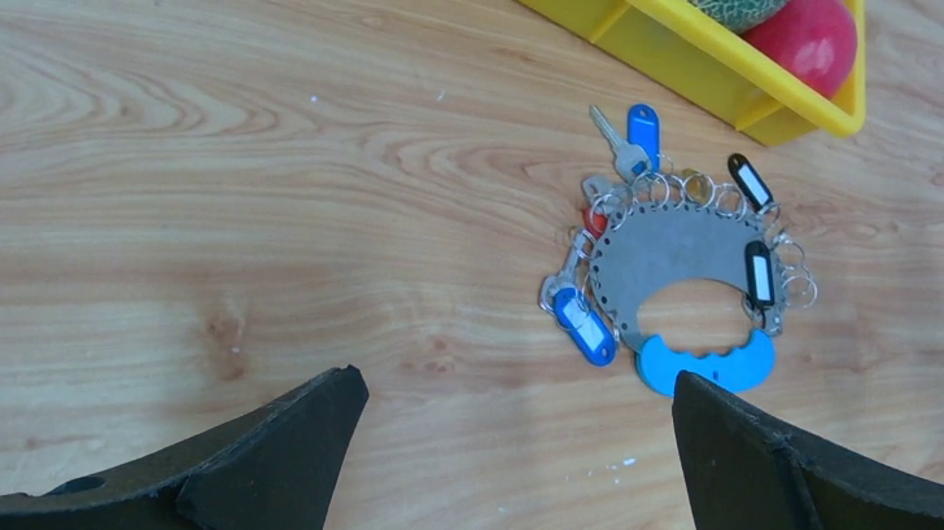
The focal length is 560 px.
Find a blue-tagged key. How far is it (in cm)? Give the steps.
Position in the image: (576, 316)
Opposite edges: (558, 291), (611, 361)
Size in the image = √((611 − 558)² + (361 − 291)²) = 88 px
Physical size ≈ 4.9 cm
Distance = focal length × physical size / size in the image = 560 × 4.9 / 88 = 31.2 cm
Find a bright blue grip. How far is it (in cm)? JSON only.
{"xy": [737, 369], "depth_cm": 35.4}
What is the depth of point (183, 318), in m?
0.218
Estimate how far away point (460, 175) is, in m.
0.287
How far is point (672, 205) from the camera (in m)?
0.349
